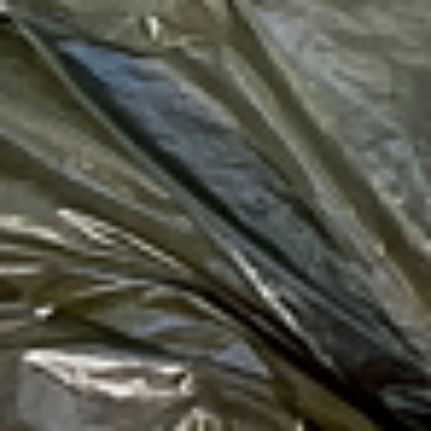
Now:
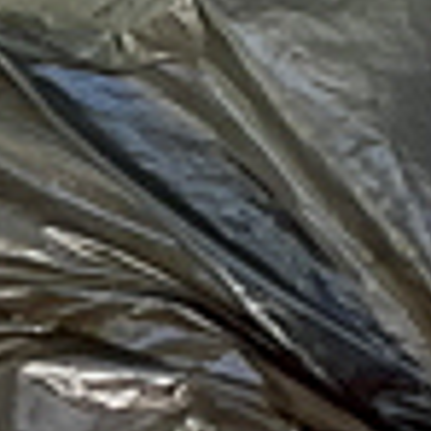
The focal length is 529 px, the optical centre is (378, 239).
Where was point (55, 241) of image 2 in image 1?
[69, 224]
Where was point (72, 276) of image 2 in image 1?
[84, 259]
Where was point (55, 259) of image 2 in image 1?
[68, 241]
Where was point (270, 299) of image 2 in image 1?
[283, 287]
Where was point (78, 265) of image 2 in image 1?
[90, 247]
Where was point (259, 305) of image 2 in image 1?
[271, 292]
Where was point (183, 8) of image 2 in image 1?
out of view
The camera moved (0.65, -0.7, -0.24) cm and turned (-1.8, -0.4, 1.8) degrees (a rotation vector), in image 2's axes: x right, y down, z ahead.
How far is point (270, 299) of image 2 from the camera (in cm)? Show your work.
Same point in image 1: (283, 287)
Lens distortion: small
Without the rotation = (283, 287) rotated by (1.8, 0.4, -1.8) degrees = (288, 273)
Shift in y = 273 - 299 = -26 px
Pixels from centre = 273 - 239 = 34 px
Depth = (focal length * move down - pixels from centre * move ahead) / shift = (529 * (-0.7) - 34 * (-0.24)) / (-26) = (-370.3 - (-8.16)) / (-26) = -362.14 / (-26) = 13.9 cm
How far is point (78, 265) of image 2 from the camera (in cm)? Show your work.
Same point in image 1: (90, 247)
Lens distortion: small
Without the rotation = (90, 247) rotated by (1.8, 0.4, -1.8) degrees = (95, 239)
Shift in y = 239 - 265 = -26 px
Pixels from centre = 239 - 239 = 0 px
Depth = (focal length * move down - pixels from centre * move ahead) / shift = (529 * (-0.7) - 0 * (-0.24)) / (-26) = (-370.3 - 0) / (-26) = -370.3 / (-26) = 14.2 cm
